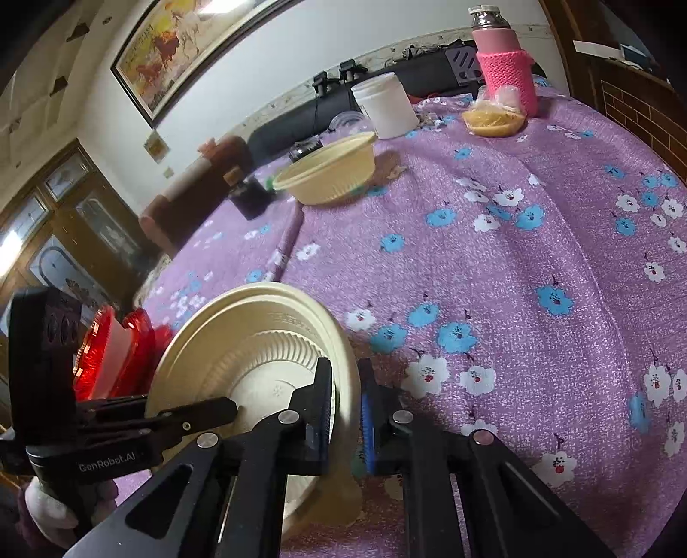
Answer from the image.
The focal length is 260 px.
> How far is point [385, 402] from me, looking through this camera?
I'd estimate 8.6cm.
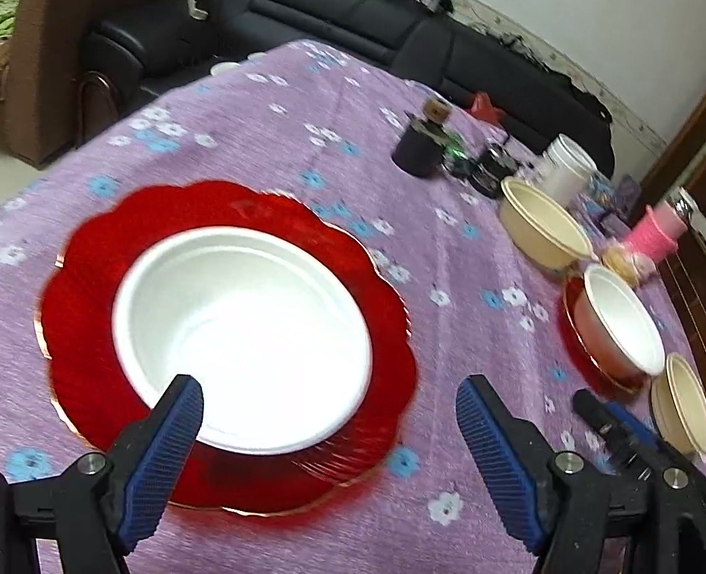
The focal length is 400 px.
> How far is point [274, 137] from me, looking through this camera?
I'd estimate 39.2cm.
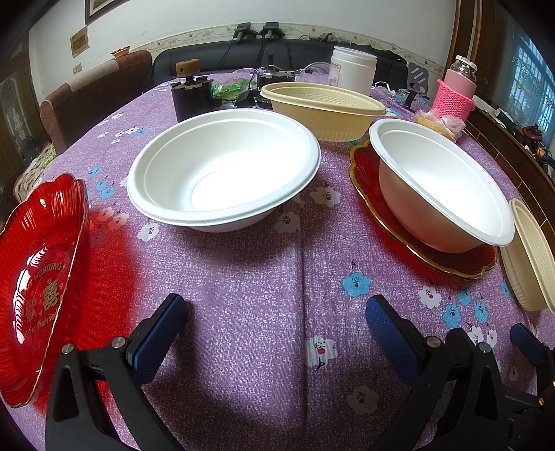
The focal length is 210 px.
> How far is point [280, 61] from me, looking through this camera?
I'd estimate 95.8cm.
